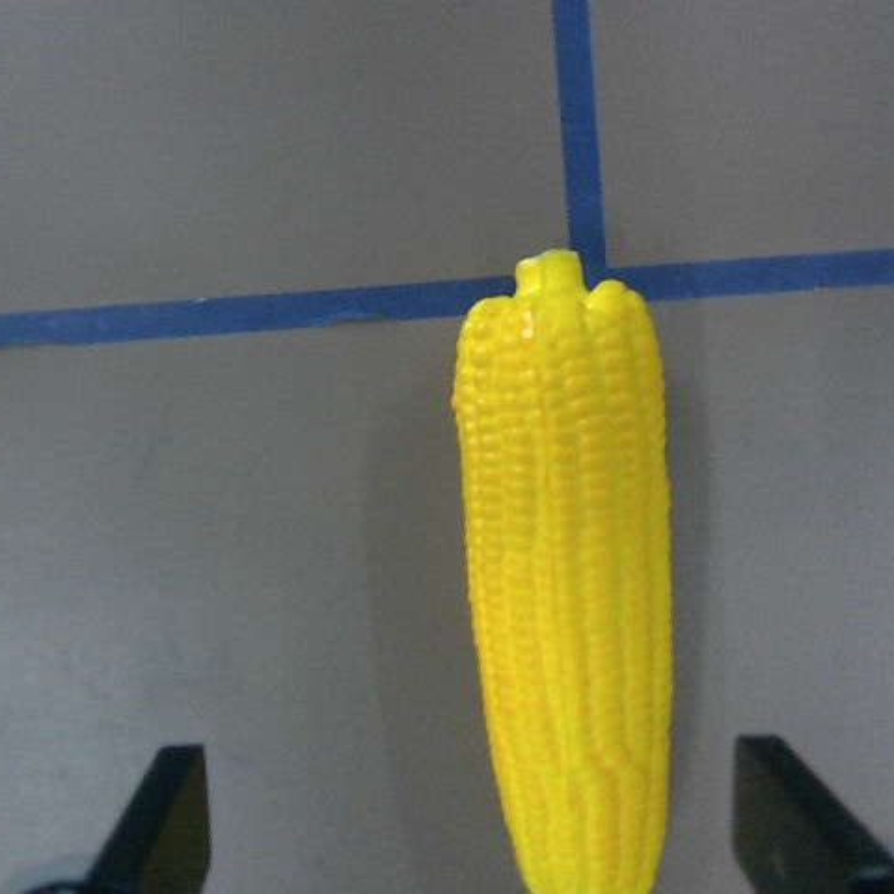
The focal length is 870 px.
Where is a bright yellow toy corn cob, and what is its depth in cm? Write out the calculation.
Position in the image: (559, 414)
Edges: (469, 579), (668, 569)
Size in pixels = sqrt((668 - 469)**2 + (579 - 569)**2) = 199 px
Actual size ~ 4.7 cm
Distance = focal length * actual size / size in pixels = 870 * 4.7 / 199 = 20.5 cm
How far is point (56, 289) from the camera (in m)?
0.236
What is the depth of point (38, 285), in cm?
23.6
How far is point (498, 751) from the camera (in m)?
0.216
